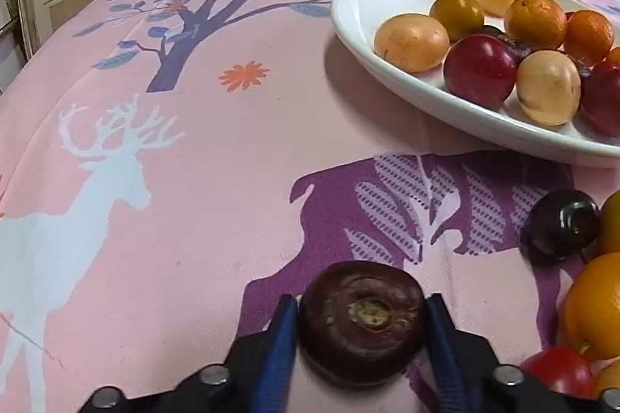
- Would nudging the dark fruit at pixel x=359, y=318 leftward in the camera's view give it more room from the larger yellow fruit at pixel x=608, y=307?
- yes
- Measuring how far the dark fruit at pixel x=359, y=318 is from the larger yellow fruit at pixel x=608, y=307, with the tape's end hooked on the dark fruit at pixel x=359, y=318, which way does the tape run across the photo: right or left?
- right
